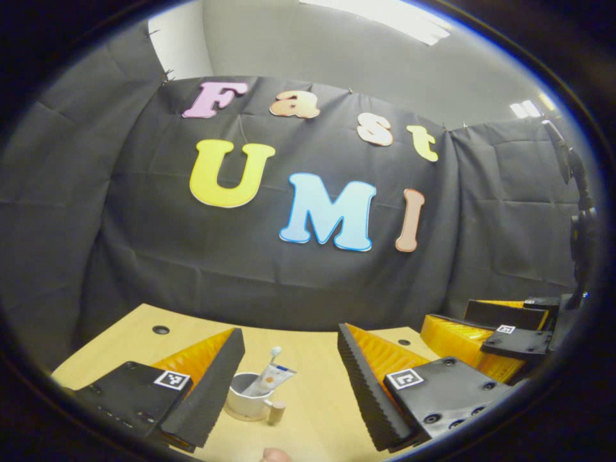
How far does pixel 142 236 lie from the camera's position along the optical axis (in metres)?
0.70

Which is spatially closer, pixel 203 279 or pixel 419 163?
pixel 203 279

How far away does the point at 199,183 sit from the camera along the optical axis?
81.2cm

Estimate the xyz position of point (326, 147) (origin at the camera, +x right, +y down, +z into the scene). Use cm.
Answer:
(9.8, -47.9, 94.3)

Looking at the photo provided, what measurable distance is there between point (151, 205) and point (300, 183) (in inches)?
28.27

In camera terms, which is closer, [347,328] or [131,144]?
[347,328]

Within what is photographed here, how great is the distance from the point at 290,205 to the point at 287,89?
36.98 inches

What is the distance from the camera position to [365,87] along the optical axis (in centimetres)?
109.3

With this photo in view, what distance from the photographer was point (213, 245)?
790 mm

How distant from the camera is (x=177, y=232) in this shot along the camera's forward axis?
756 millimetres

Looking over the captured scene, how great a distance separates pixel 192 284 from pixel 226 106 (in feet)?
3.79

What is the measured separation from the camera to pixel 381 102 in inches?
41.60

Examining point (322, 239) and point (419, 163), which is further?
point (419, 163)

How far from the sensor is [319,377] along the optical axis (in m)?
0.44

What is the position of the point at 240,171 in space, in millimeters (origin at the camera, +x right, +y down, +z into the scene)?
(-309, -320, 873)

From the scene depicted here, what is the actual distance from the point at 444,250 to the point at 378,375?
118.8 cm

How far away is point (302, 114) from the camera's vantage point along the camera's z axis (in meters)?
0.98
